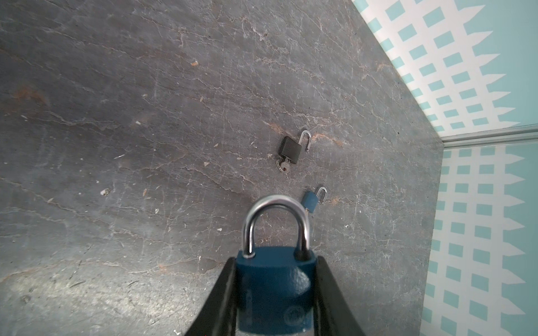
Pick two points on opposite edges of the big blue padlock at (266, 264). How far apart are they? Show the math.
Real size ~ 3.4 cm
Endpoints: (236, 264), (315, 264)
Size in the image = 315 - 236 = 79 px
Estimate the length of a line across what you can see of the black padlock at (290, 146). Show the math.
Real size ~ 3.5 cm
Endpoints: (283, 139), (299, 155)
Size in the image = sqrt((299 - 283)**2 + (155 - 139)**2) = 23 px
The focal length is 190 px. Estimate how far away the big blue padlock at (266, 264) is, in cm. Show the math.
Depth = focal length * real size / size in the image = 190 * 3.4 / 79 = 8.2 cm
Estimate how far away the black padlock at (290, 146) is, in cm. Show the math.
Depth = focal length * real size / size in the image = 190 * 3.5 / 23 = 28.9 cm
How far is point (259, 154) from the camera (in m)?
0.26
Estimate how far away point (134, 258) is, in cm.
18.3
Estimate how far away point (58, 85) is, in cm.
16.3
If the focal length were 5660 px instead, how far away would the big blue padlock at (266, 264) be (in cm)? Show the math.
Depth = focal length * real size / size in the image = 5660 * 3.4 / 79 = 243.6 cm
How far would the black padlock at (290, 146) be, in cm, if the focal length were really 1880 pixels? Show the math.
Depth = focal length * real size / size in the image = 1880 * 3.5 / 23 = 286.1 cm
